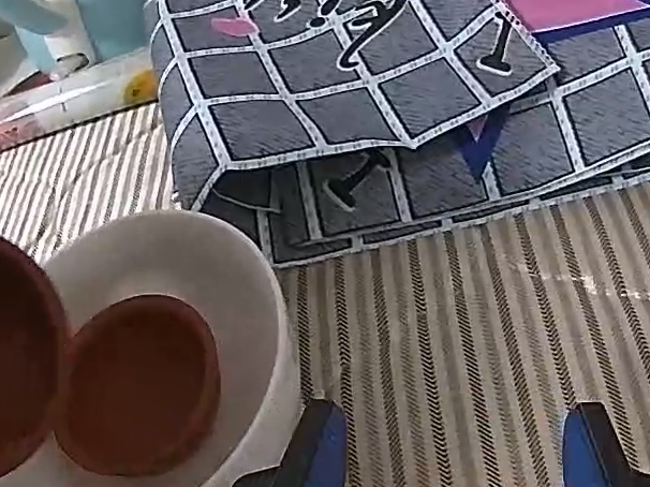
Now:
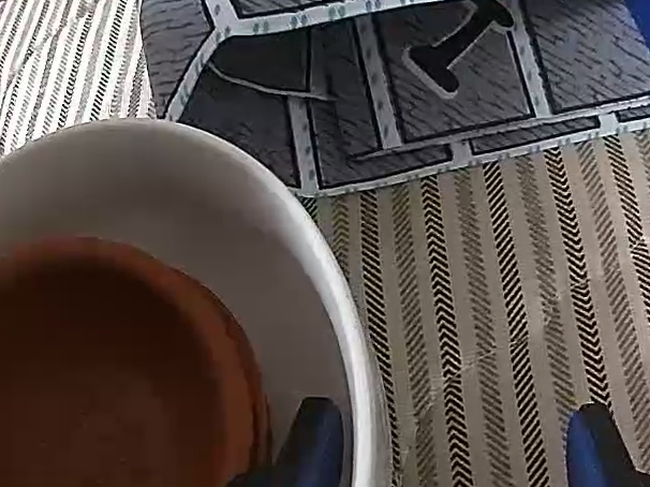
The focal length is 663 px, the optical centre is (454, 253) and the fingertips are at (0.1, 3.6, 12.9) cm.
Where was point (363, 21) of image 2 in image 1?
[300, 164]
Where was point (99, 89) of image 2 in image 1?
[132, 203]
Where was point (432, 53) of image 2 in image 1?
[341, 184]
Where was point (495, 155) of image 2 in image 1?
[377, 244]
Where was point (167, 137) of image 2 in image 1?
[193, 219]
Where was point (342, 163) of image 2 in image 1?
[286, 249]
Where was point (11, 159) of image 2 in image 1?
[72, 244]
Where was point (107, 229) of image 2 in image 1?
[154, 288]
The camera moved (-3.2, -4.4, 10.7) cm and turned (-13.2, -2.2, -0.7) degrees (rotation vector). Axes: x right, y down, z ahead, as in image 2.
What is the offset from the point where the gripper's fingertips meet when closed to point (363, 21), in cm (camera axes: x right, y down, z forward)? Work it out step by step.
In image 1: (300, 164)
Lens distortion: small
Without the rotation = (300, 164) rotated by (13.2, 2.2, 0.7) degrees = (320, 0)
Parallax in x = 320 - 363 = -43 px
Pixels from centre = 320 - 454 = -134 px
Depth = (focal length * move right - pixels from centre * move ahead) / parallax = (663 * (-3.2) - (-134) * 10.7) / (-43) = (-2121.6 - (-1433.8)) / (-43) = -687.8 / (-43) = 16.0 cm
Right of the camera: about -2.3 cm
Down from the camera: about -5.9 cm
Offset = (right, down, depth) - fingertips = (-2.3, -5.9, 16.0) - (0.1, 3.6, 12.9) = (-2.4, -9.5, 3.1) cm
Is that point where the fingertips would close? no
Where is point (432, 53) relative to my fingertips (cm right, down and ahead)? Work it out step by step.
In image 1: (341, 184)
Lens distortion: small
Without the rotation = (341, 184) rotated by (13.2, 2.2, 0.7) degrees = (364, 22)
Parallax in x = 364 - 432 = -68 px
Pixels from centre = 364 - 454 = -90 px
Depth = (focal length * move right - pixels from centre * move ahead) / parallax = (663 * (-3.2) - (-90) * 10.7) / (-68) = (-2121.6 - (-963)) / (-68) = -1158.6 / (-68) = 17.0 cm
Right of the camera = (x - centre x) * depth / focal length = (432 - 454) * 17.0 / 663 = -0.6 cm
Down from the camera = (y - centre y) * depth / focal length = (53 - 253) * 17.0 / 663 = -5.1 cm
Offset = (right, down, depth) - fingertips = (-0.6, -5.1, 17.0) - (0.1, 3.6, 12.9) = (-0.7, -8.7, 4.1) cm
Is that point where the fingertips would close? no
